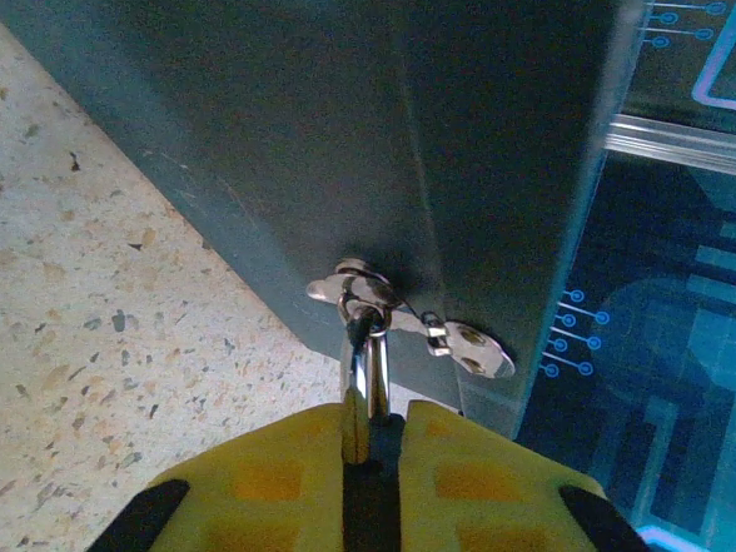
Input: Which way to the metal hasp located at (466, 346) from the tool tip, left or right?
Output: right
Input: what depth is the metal hasp located at (466, 346) at
In centimeters, please.
Output: 8.6
